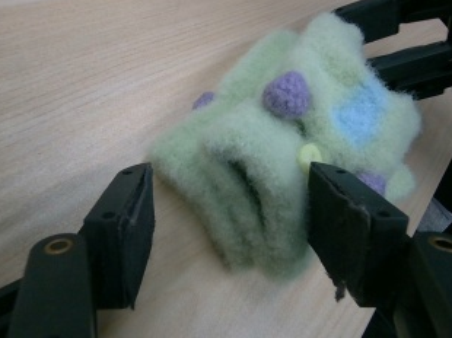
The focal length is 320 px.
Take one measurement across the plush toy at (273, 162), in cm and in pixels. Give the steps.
Physical span ~ 8.5 cm
Endpoints: (201, 219), (379, 82)
Apparent span = sqrt((379 - 201)**2 + (219 - 82)**2) = 225 px
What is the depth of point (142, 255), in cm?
8.1
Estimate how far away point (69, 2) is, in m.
0.133
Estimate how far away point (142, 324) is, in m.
0.098
